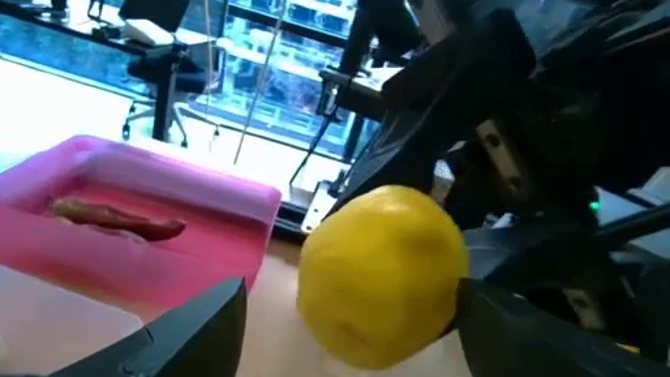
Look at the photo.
1. Is the lemon left or right of the gripper, and by how much? No need to be exact. Don't use digits.
Right one centimetre.
